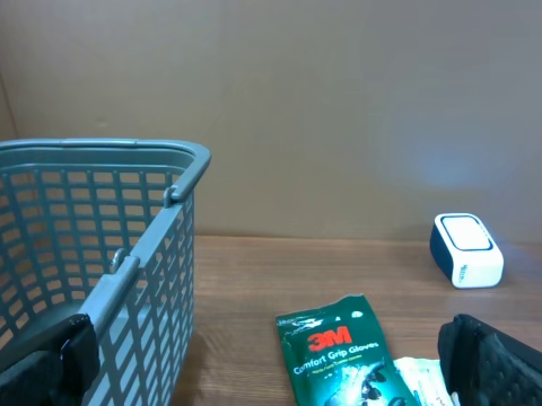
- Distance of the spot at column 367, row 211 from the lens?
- From where the picture was taken, the spot at column 367, row 211 is about 753mm away.
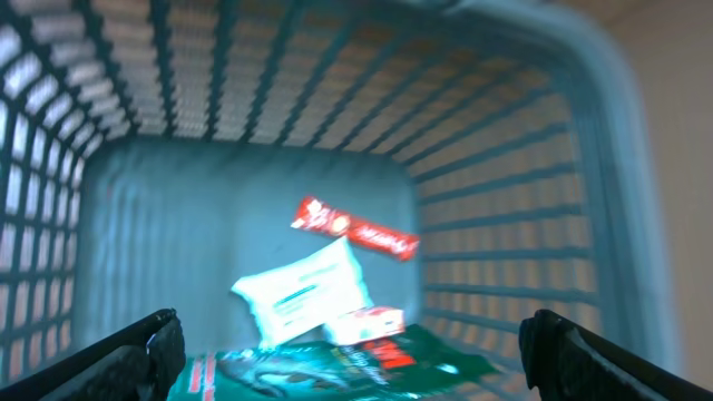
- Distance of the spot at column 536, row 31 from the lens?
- From where the picture was taken, the spot at column 536, row 31 is about 258mm away.
